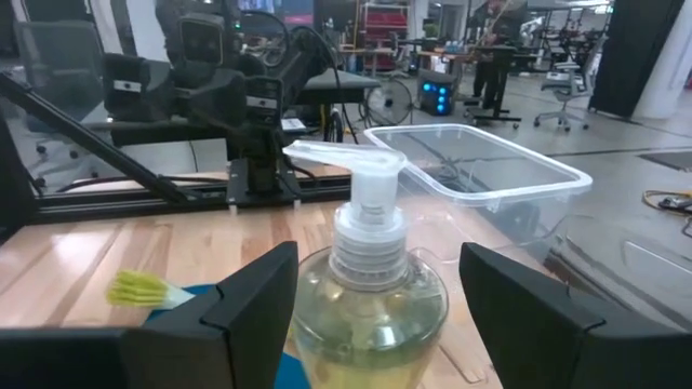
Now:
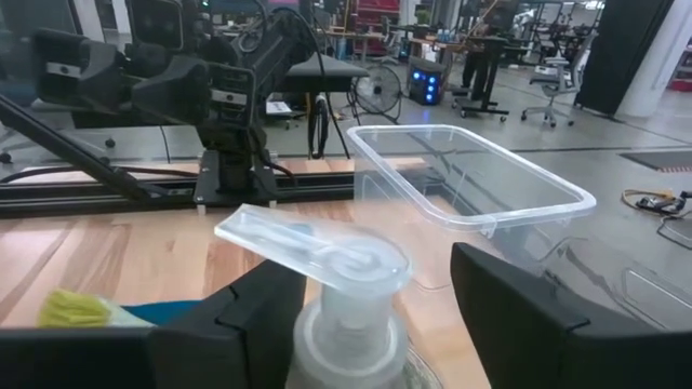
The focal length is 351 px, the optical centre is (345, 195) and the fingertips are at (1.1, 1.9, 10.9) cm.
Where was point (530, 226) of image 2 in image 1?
[531, 202]
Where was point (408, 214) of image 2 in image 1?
[424, 211]
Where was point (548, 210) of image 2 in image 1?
[547, 187]
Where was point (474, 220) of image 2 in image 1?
[479, 196]
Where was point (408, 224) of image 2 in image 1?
[424, 219]
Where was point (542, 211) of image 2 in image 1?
[541, 188]
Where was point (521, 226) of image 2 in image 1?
[524, 203]
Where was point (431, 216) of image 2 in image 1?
[442, 195]
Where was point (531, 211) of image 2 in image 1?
[531, 188]
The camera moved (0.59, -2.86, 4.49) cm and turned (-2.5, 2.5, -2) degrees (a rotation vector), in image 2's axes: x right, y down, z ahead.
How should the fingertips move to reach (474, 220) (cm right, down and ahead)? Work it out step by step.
Match in image 1: (479, 196)
Lens distortion: small
Corrected for the turn = (479, 196) rotated by (2.5, -2.5, 2) degrees = (462, 185)
Shift in y = 185 - 220 = -35 px
Pixels from centre = 185 - 195 = -10 px
Depth = (focal length * move down - pixels from centre * move ahead) / shift = (351 * (-2.86) - (-10) * 4.49) / (-35) = (-1003.86 - (-44.9)) / (-35) = -958.96 / (-35) = 27.4 cm
Right of the camera = (x - centre x) * depth / focal length = (474 - 345) * 27.4 / 351 = 10.1 cm
Down from the camera = (y - centre y) * depth / focal length = (220 - 195) * 27.4 / 351 = 2.0 cm
Offset = (right, down, depth) - fingertips = (10.1, 2.0, 27.4) - (1.1, 1.9, 10.9) = (9.0, 0.1, 16.5) cm
Between the fingers? no
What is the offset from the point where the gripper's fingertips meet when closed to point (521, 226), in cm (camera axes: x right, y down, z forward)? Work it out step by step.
Match in image 1: (524, 203)
Lens distortion: small
Corrected for the turn = (524, 203) rotated by (2.5, -2.5, 2) degrees = (505, 194)
Shift in y = 194 - 226 = -32 px
Pixels from centre = 194 - 195 = -1 px
Depth = (focal length * move down - pixels from centre * move ahead) / shift = (351 * (-2.86) - (-1) * 4.49) / (-32) = (-1003.86 - (-4.49)) / (-32) = -999.37 / (-32) = 31.2 cm
Right of the camera = (x - centre x) * depth / focal length = (521 - 345) * 31.2 / 351 = 15.6 cm
Down from the camera = (y - centre y) * depth / focal length = (226 - 195) * 31.2 / 351 = 2.8 cm
Offset = (right, down, depth) - fingertips = (15.6, 2.8, 31.2) - (1.1, 1.9, 10.9) = (14.5, 0.9, 20.3) cm
Between the fingers? no
